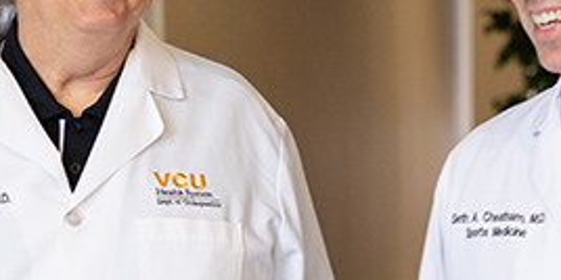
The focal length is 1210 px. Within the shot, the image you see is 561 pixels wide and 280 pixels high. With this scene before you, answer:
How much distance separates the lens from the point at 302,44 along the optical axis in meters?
3.98

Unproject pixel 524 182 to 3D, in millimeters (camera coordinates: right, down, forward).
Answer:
(367, 65, 1819)

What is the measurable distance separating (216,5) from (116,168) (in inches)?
49.5

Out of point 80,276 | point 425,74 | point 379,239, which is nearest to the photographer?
point 80,276

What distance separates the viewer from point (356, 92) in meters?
4.87

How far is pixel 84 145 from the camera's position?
1.97 m

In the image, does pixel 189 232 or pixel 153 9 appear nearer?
pixel 189 232

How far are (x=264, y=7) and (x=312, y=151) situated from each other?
2.05ft

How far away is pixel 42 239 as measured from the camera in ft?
6.17

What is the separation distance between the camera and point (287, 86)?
3741 millimetres

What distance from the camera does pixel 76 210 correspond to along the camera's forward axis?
1.90 m

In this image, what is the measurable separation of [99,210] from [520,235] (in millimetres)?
645

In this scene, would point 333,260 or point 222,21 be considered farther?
point 333,260

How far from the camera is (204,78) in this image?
2.10 meters

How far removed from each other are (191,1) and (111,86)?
94 centimetres

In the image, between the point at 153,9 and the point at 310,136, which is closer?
the point at 153,9

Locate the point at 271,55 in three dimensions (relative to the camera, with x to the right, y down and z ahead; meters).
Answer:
(-0.03, -0.25, 3.58)

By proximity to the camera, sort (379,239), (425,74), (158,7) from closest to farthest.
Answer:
(158,7), (379,239), (425,74)

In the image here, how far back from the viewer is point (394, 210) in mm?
5986

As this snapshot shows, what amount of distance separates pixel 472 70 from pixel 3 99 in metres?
8.25

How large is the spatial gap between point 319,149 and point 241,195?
6.83ft

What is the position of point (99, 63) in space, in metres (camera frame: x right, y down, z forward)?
(-0.30, -0.13, 1.99)

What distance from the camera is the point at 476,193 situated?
186 cm
